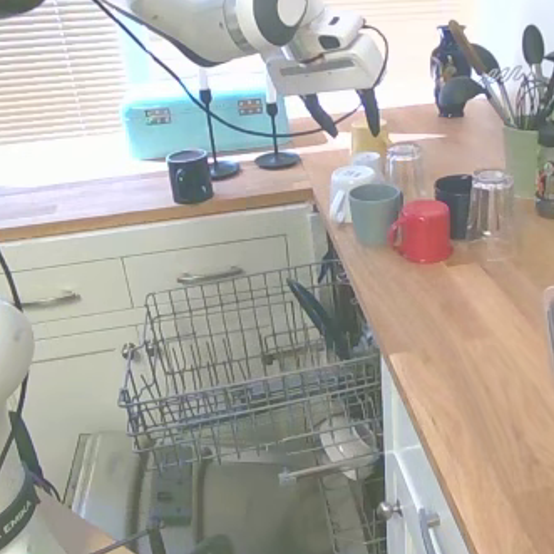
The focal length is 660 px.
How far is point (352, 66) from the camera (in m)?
0.970
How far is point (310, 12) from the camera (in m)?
0.932
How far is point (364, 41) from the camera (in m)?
0.950
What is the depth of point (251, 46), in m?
0.865
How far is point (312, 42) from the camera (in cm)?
94.4
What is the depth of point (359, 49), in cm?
93.9
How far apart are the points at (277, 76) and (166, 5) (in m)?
0.249
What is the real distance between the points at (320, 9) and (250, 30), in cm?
14.3
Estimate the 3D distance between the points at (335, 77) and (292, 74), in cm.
7.9
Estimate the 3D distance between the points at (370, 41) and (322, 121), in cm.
18.5
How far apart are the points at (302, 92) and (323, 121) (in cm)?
6.4
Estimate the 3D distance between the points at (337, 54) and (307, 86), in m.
0.104
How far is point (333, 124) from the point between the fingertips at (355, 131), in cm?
4.2
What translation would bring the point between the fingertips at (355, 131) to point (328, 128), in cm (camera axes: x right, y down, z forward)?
-4.5, -0.6, 0.5
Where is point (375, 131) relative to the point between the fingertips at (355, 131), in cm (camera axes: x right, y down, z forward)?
3.2, 0.4, -3.7
